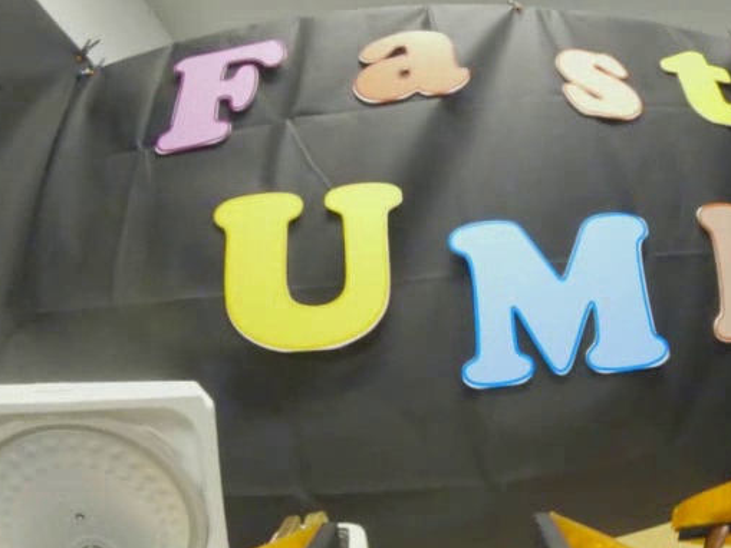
What's the distance to the open rice cooker at (75, 499) from the camera position? -> 25.3 centimetres
Distance between the open rice cooker at (75, 499) and the spot at pixel (91, 115) please -> 109.5 centimetres
Work out how far the spot at pixel (355, 5) is from the camera's viewpoint. -> 199.5 centimetres
Does the spot at pixel (287, 190) or the spot at pixel (282, 475) sit farther from the camera? -> The spot at pixel (287, 190)
Distance of the spot at pixel (560, 195) from the lens? -> 80.4 centimetres
Can you see whether the spot at pixel (91, 115) or the spot at pixel (174, 314) is farther from the camera? -> The spot at pixel (91, 115)
At what distance from the camera does the spot at pixel (549, 45) appear? -> 92.8 centimetres
